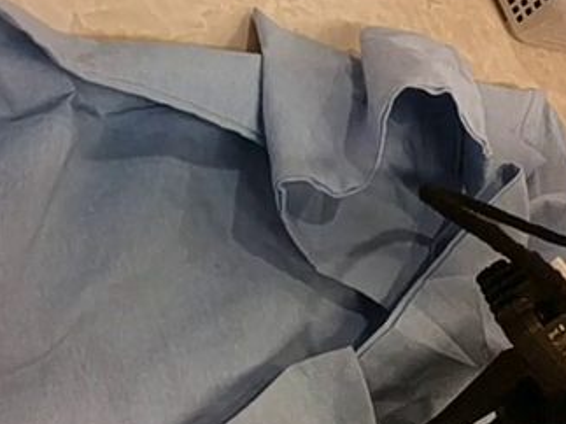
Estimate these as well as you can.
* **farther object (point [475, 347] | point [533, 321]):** point [475, 347]
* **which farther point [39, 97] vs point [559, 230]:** point [559, 230]
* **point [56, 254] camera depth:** 0.23 m
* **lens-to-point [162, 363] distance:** 0.25 m
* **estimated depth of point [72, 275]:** 0.24 m
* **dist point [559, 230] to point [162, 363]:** 0.35 m
